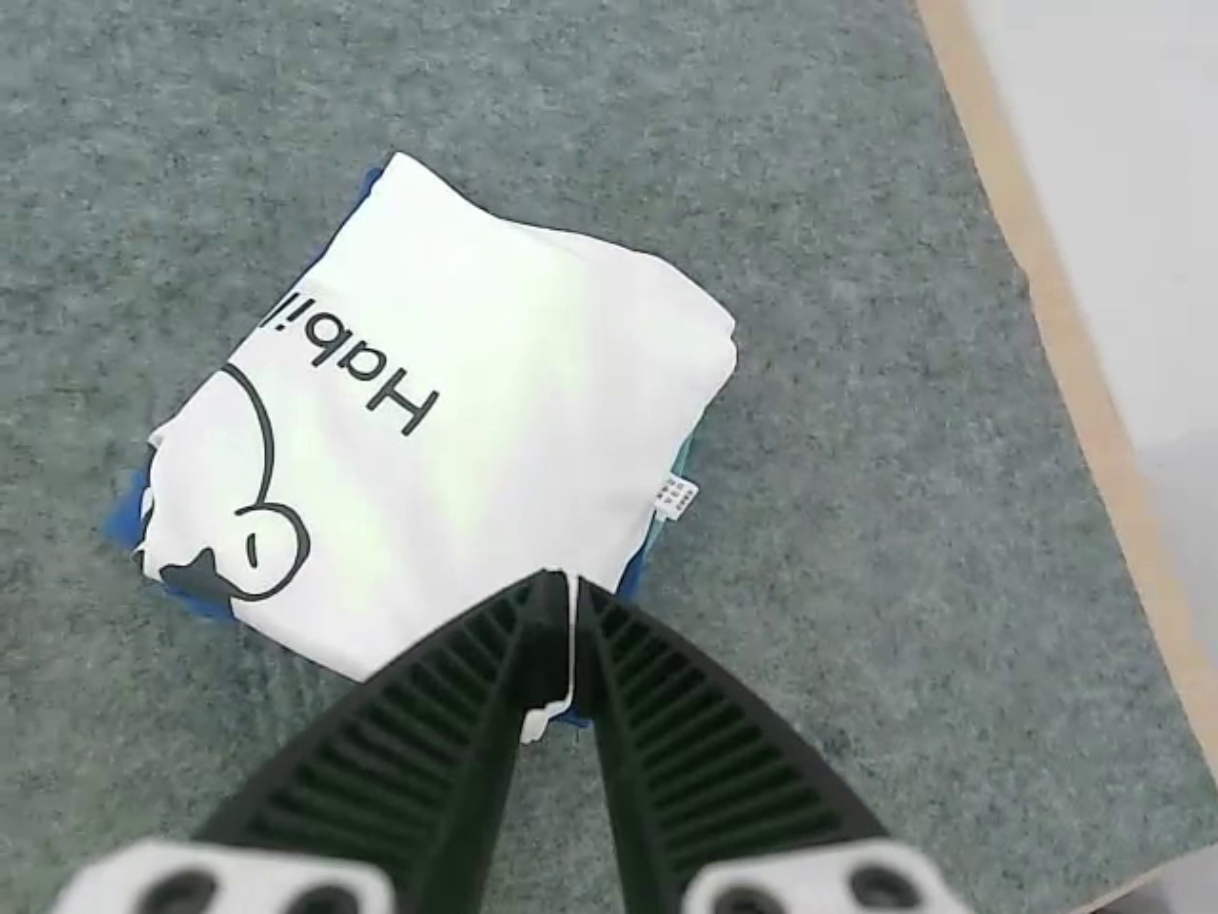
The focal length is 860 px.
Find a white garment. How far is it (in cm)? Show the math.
Location: (476, 391)
Edge pixels: (309, 655), (532, 228)
Apparent size = √((532 − 309)² + (655 − 228)²) = 482 px
True size ≈ 15.7 cm
Depth = focal length × true size / apparent size = 860 × 15.7 / 482 = 28.0 cm
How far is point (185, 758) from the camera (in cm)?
28.4
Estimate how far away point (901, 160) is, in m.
0.469
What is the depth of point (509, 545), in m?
0.260
